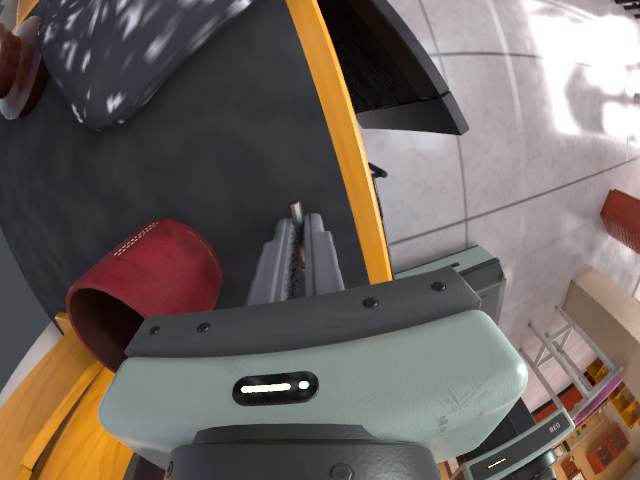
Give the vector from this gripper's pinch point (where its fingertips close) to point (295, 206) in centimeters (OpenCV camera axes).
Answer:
(-0.3, -1.6, -1.7)

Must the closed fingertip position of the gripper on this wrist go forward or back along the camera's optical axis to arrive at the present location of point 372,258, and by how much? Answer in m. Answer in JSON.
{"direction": "forward", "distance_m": 0.033}

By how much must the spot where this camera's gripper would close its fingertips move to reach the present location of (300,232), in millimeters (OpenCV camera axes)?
(0, 1, -9)

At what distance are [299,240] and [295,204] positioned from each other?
0.03 m

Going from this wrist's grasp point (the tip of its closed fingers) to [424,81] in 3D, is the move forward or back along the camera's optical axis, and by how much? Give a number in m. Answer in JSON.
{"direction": "forward", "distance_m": 0.035}

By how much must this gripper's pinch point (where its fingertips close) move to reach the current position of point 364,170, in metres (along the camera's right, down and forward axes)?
(0.047, -0.046, 0.001)

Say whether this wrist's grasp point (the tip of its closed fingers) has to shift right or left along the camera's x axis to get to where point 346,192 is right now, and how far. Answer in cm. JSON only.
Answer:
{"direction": "right", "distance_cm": 3.4}

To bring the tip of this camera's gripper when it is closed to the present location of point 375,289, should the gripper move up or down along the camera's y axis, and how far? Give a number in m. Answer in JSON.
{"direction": "down", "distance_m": 0.021}

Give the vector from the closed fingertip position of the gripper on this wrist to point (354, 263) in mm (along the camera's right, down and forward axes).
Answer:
(43, 26, 34)

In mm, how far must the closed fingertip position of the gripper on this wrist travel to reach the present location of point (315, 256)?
68

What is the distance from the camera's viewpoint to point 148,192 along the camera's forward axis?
18.0cm

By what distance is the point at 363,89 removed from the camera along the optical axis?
43.9 centimetres

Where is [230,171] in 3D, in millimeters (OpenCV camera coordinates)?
(-67, -52, 180)

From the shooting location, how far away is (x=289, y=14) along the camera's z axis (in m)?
0.13

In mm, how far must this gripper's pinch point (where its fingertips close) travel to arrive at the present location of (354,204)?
47

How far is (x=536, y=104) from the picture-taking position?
2.479ft

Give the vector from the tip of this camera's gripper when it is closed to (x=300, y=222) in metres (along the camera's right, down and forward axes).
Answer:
(0.000, -0.006, -0.012)

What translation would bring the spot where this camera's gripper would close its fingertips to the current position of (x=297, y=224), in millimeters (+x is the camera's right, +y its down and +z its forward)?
(-2, -4, -12)
